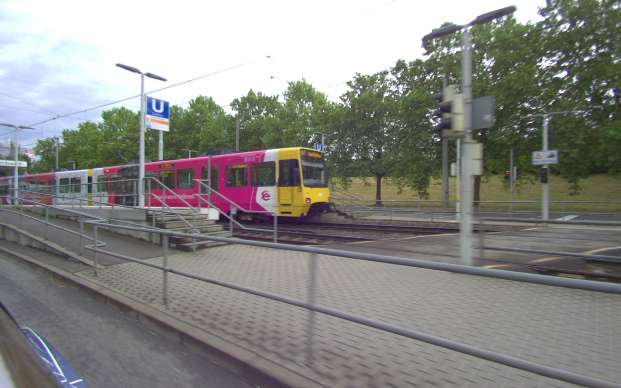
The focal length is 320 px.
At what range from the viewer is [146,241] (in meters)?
8.80

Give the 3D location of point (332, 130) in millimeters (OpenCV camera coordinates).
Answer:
(2813, -6435, 34109)

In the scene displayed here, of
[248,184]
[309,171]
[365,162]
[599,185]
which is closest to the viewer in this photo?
[248,184]

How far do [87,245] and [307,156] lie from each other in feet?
29.8

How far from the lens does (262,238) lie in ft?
39.3

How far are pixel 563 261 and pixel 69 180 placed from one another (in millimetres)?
30036

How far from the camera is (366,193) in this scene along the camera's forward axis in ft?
179

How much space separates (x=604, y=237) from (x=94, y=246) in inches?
541

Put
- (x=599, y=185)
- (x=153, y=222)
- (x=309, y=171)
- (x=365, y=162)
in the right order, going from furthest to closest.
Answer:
(x=599, y=185)
(x=365, y=162)
(x=309, y=171)
(x=153, y=222)

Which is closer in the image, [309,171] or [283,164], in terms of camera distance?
[283,164]

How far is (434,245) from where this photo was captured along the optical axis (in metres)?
8.14

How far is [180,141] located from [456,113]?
160 ft

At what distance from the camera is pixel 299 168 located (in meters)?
14.0

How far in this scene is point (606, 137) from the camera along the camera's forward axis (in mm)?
21370

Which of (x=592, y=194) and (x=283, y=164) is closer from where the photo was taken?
(x=283, y=164)

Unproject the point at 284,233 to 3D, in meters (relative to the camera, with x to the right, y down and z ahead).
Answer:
(-0.78, 1.45, 11.90)

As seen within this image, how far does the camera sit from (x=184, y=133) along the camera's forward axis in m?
49.6

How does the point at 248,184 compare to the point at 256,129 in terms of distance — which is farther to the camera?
the point at 256,129

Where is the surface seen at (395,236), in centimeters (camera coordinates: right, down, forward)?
(306, 144, 1099)

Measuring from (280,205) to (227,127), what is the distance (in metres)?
34.3

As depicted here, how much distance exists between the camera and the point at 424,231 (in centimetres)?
1290

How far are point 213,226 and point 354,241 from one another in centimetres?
427

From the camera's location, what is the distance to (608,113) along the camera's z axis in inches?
796
